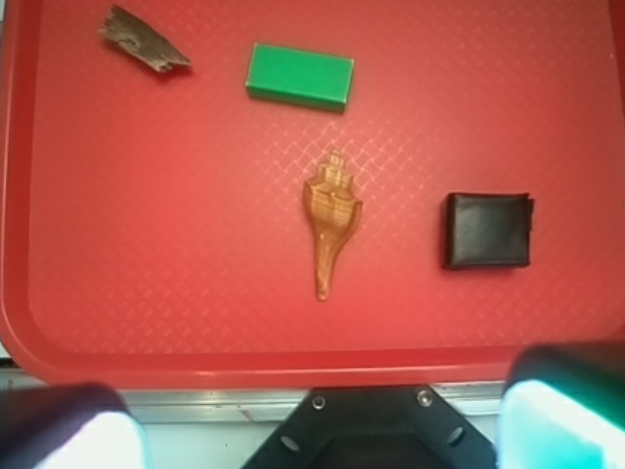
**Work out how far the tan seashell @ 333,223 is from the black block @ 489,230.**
About 8.7 centimeters, straight-line.

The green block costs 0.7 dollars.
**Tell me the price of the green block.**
The green block costs 0.7 dollars.

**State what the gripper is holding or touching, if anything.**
The gripper does not appear to be holding or touching any of the objects.

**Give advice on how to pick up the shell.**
Grip it gently around its wider middle part, avoiding pressure on the thin, tapered end.

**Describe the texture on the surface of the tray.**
The tray has a raised crisscross, woven-looking texture.

